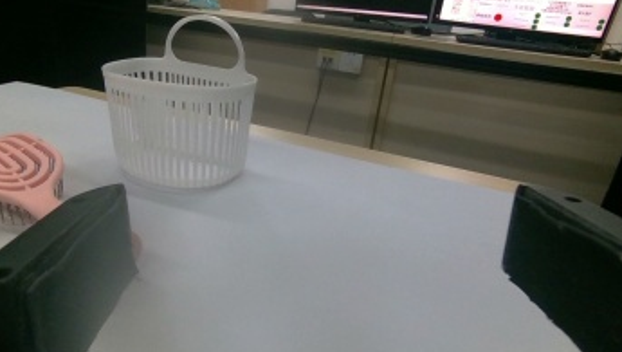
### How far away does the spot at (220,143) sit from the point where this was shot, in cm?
Depth: 33.7 centimeters.

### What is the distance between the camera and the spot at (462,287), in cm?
Maybe 26.7 centimeters.

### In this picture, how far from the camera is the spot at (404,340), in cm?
Maybe 21.9 centimeters.

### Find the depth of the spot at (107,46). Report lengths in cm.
It's roughly 134.1 centimeters from the lens.

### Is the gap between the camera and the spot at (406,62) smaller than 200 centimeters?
yes

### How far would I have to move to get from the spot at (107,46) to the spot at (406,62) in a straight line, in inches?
Around 42.5 inches, point to point.

